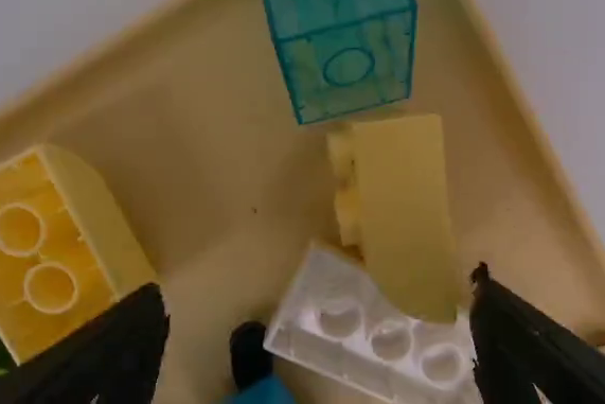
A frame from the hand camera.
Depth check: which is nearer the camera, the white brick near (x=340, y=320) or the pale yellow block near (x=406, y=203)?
The pale yellow block.
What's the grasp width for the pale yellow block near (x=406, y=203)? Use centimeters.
2.6 centimeters.
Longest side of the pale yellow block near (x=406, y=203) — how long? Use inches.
1.7 inches.
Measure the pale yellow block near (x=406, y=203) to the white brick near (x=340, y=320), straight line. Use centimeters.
4.4 centimeters.
